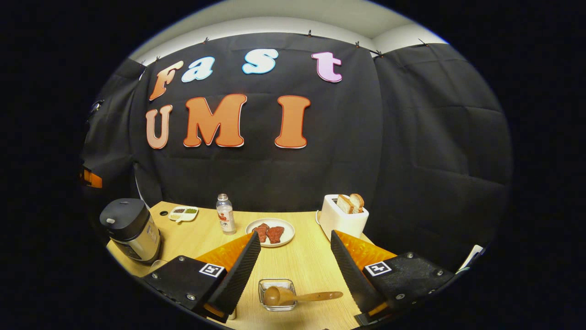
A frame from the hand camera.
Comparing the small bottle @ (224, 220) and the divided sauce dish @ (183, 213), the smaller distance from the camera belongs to the small bottle.
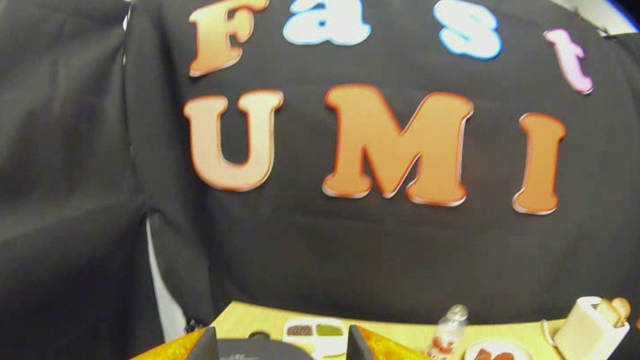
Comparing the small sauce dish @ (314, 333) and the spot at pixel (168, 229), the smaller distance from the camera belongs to the small sauce dish @ (314, 333).
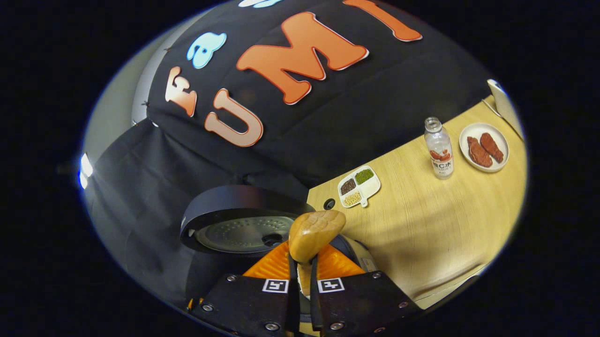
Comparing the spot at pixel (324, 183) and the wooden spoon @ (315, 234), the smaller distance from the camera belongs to the wooden spoon @ (315, 234).
